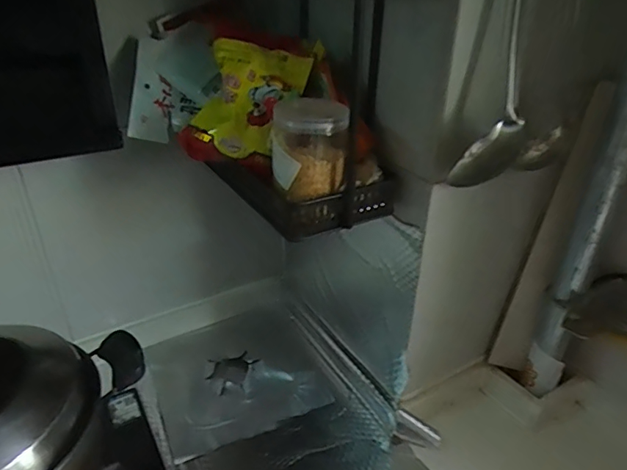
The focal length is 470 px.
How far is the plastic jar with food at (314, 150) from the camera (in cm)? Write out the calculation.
Endpoints: (307, 97), (307, 201)
Real span ≈ 12.0 cm
Span in the image = 201 - 97 = 104 px
Distance = focal length * real span / span in the image = 470 * 12.0 / 104 = 54.2 cm
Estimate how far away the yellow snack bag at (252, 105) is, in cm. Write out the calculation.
Endpoints: (249, 42), (205, 161)
Real span ≈ 16.2 cm
Span in the image = sqrt((249 - 205)^2 + (161 - 42)^2) = 127 px
Distance = focal length * real span / span in the image = 470 * 16.2 / 127 = 60.0 cm
